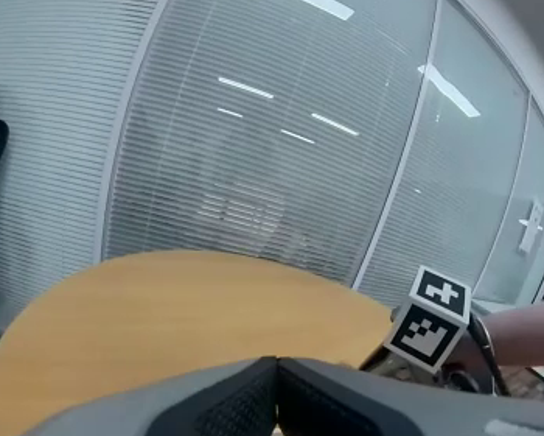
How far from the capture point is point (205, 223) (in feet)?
2.80

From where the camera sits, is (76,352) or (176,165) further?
(176,165)

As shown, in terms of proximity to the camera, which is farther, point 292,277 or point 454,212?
point 454,212

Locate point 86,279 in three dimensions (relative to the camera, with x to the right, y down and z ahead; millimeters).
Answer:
(-373, 115, 389)

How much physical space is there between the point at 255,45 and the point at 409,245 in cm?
110.7

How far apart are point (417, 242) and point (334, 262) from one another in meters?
0.48

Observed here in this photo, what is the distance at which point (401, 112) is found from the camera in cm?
93.4

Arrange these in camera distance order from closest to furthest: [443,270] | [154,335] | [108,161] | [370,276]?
[154,335] → [108,161] → [370,276] → [443,270]

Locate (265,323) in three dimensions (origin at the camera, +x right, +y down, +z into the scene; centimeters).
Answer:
(-1.5, 21.9, 46.0)

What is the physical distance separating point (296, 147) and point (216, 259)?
1.634 feet

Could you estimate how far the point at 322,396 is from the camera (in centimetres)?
7.0

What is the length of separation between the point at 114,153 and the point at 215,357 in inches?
29.40

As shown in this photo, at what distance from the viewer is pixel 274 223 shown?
90.9cm

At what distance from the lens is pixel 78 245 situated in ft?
2.48

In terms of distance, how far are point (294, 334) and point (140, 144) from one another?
0.78m

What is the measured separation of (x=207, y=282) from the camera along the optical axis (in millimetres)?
566

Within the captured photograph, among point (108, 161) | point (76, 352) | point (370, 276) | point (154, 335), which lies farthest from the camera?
point (370, 276)

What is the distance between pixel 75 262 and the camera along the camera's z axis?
2.501ft

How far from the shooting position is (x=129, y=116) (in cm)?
72.7

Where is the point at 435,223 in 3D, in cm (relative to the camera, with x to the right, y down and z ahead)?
(86.2, 1.3, 109.1)

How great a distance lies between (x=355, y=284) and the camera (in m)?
1.04

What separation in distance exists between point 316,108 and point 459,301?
2.740ft

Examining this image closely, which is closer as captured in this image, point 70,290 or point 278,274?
point 70,290
